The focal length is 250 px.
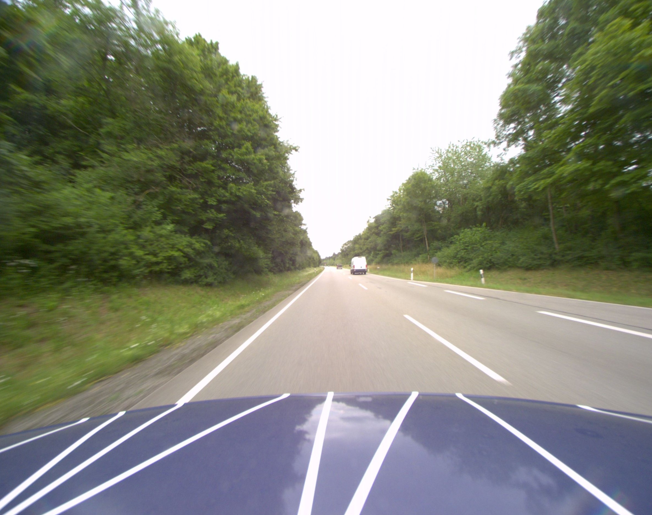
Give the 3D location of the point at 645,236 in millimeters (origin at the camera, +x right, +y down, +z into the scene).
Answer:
(17990, -1155, 13752)

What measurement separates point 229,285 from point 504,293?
51.5ft

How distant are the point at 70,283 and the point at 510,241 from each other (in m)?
26.6

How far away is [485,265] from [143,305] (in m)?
22.6

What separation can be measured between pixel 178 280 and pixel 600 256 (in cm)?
2147

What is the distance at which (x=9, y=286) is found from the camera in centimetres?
582

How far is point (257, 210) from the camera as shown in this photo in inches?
690

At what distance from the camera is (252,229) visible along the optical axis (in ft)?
65.4

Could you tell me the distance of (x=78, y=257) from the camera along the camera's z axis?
741cm

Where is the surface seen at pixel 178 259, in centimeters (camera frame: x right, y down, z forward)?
(-667, 12, 1150)

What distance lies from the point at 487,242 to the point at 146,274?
25554mm

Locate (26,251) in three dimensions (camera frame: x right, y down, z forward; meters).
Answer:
(-7.57, -0.13, 6.49)

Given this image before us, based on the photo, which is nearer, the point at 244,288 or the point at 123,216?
the point at 123,216

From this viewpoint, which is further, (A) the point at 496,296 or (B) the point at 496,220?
(B) the point at 496,220

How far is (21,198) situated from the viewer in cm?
654

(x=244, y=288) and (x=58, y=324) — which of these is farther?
(x=244, y=288)

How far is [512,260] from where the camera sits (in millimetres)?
18024

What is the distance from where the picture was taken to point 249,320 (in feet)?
26.4

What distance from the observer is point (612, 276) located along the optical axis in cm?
1195

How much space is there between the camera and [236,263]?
65.2 ft

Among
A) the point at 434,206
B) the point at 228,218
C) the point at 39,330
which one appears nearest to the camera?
the point at 39,330

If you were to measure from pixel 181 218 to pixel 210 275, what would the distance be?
374 centimetres

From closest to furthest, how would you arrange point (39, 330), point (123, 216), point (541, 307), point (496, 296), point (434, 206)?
point (39, 330) < point (541, 307) < point (123, 216) < point (496, 296) < point (434, 206)
